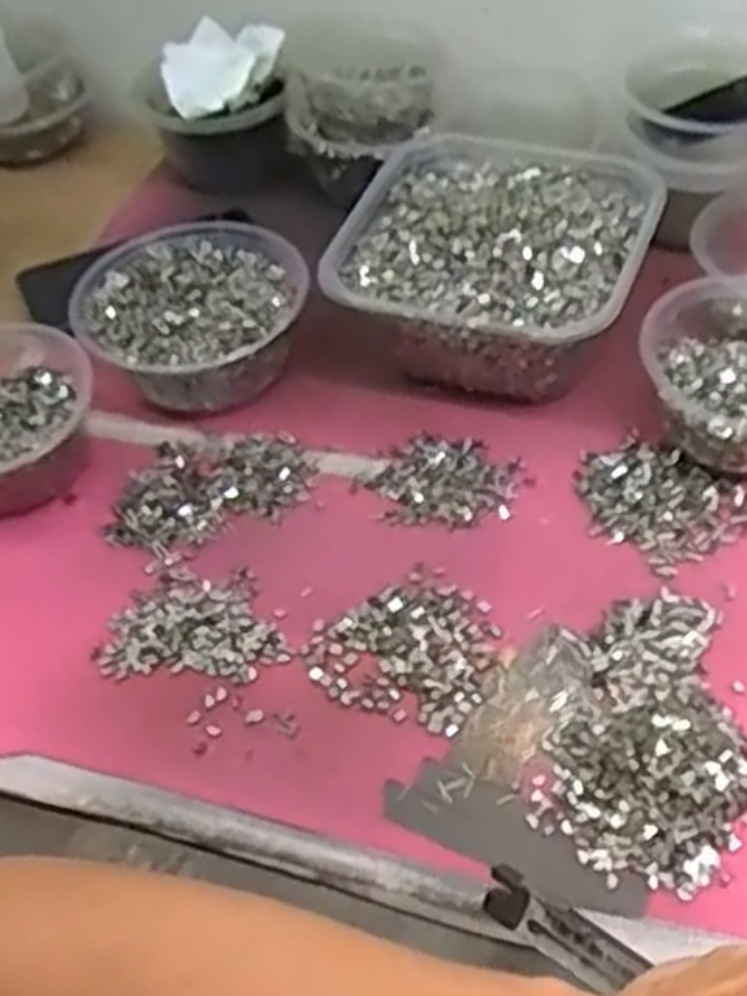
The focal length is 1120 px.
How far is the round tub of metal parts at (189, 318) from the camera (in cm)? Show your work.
Opposite edges: (69, 302), (306, 302)
True size ≈ 14.3 cm
Apparent size = 306 - 69 = 237 px
Distance from the camera = focal length * true size / apparent size = 1120 * 14.3 / 237 = 67.6 cm
